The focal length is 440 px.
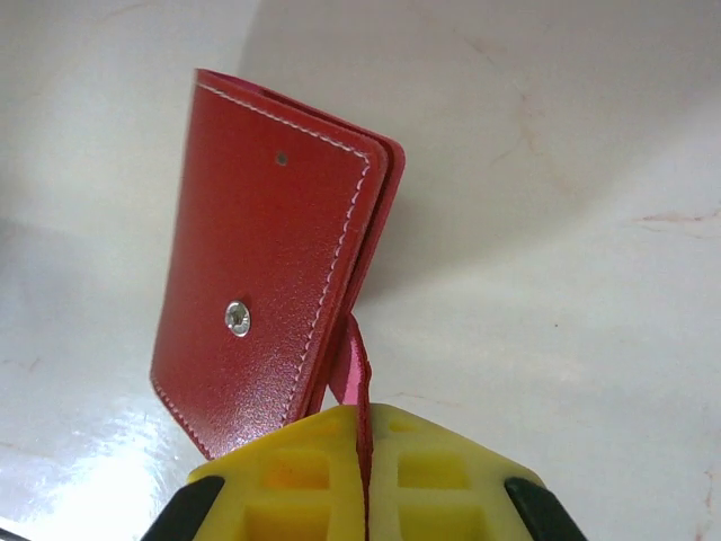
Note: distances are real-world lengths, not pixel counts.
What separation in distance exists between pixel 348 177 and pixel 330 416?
46 mm

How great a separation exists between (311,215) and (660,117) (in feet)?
0.295

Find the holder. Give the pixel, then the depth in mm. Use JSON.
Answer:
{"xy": [270, 271], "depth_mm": 105}

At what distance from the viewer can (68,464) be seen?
0.210m

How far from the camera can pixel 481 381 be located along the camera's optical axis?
0.142 meters

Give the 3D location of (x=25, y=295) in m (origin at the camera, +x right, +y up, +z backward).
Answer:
(-0.140, -0.011, -0.184)

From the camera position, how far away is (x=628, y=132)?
0.111 meters

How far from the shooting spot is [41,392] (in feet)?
0.655

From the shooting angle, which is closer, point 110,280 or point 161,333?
point 161,333

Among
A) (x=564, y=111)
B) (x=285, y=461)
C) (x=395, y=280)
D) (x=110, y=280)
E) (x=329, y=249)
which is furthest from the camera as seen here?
(x=110, y=280)

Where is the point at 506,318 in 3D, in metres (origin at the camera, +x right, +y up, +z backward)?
(0.045, -0.014, -0.133)

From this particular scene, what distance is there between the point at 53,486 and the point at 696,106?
0.298 meters

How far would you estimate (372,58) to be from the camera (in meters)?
0.122

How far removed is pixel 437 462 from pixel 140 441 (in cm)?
16.8

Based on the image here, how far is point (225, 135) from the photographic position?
0.108 metres

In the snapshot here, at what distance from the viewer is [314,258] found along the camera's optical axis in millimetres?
96

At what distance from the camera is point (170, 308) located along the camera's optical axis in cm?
13.4

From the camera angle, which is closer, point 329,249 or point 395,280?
point 329,249
